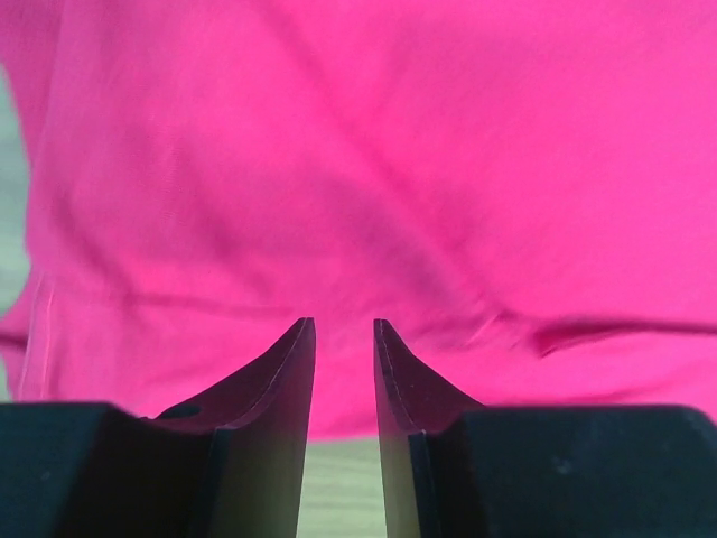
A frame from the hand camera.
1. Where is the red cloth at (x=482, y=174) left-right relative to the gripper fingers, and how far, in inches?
Right: 2.2 inches.
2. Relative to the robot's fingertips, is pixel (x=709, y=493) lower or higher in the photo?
Lower.
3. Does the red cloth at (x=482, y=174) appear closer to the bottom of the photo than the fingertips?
No.
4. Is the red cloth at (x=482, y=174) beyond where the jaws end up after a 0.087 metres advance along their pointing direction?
No.
